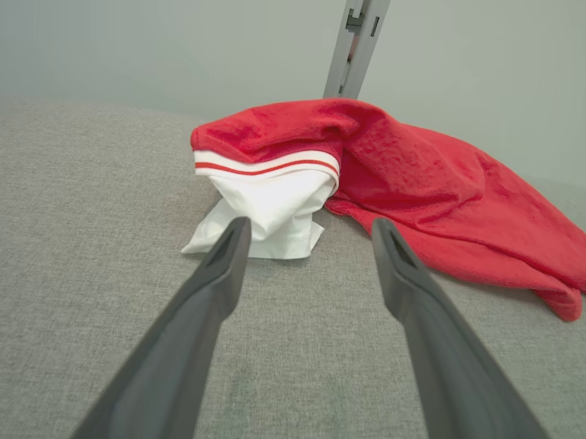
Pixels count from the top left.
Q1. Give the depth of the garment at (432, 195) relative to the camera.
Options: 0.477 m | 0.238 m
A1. 0.238 m

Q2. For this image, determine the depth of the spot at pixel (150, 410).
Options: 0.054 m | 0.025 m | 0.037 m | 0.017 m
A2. 0.054 m

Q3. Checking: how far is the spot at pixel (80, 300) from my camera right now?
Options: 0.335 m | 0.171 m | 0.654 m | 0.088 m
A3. 0.171 m

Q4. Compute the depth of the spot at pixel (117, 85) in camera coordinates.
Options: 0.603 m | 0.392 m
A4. 0.603 m

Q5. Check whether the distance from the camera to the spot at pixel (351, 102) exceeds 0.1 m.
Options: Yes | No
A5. Yes

